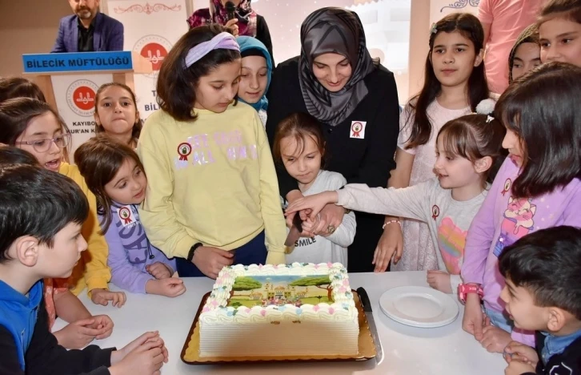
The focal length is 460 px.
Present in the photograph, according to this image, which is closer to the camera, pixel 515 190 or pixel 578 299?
pixel 578 299

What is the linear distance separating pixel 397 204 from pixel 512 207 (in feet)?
1.84

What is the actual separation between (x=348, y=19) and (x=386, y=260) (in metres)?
1.05

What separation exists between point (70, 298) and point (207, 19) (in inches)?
88.6

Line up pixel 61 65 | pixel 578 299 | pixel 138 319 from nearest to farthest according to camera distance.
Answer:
pixel 578 299, pixel 138 319, pixel 61 65

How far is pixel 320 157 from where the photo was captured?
2.03m

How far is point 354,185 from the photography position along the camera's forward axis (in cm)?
189

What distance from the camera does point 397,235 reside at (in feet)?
6.73

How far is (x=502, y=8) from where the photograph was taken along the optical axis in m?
2.69

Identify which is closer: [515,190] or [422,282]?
[515,190]

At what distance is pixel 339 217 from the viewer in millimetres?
1912

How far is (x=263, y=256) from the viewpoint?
201 centimetres

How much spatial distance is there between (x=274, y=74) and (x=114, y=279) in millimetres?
1152

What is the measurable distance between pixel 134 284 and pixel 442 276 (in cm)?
111

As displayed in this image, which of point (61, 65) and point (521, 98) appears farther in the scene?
point (61, 65)

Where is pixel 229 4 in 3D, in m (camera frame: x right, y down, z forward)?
(-0.41, -1.22, 3.07)

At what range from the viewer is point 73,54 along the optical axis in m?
3.25

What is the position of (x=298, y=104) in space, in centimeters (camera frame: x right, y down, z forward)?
(4, -38, 210)

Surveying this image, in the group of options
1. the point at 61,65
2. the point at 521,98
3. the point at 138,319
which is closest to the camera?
the point at 521,98

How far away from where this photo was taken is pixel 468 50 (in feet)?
6.59

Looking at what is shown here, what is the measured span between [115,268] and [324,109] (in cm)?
109

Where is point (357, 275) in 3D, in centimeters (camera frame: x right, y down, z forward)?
(25, 33, 174)

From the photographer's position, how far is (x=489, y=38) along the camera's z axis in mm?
2840
